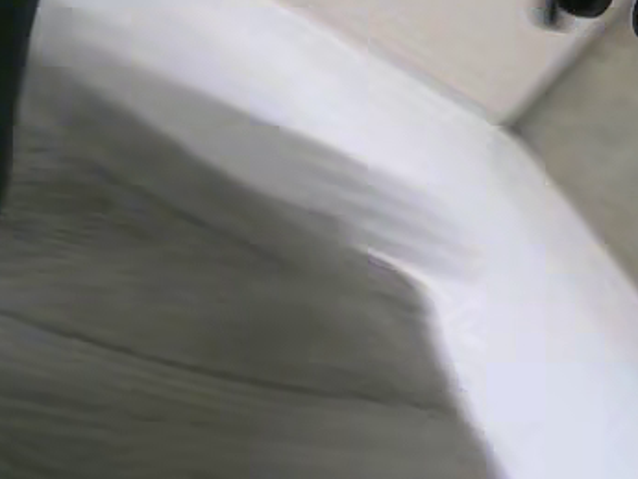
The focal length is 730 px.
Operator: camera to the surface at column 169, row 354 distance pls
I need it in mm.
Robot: Estimated at 221 mm.
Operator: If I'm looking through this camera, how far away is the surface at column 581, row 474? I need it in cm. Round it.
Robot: 34 cm from the camera.
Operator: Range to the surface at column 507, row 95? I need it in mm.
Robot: I'd say 825 mm.
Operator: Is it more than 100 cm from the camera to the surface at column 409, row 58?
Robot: No.
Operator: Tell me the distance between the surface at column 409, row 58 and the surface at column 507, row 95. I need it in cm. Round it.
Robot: 14 cm or so.
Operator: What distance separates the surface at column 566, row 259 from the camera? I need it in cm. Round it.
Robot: Maybe 61 cm.
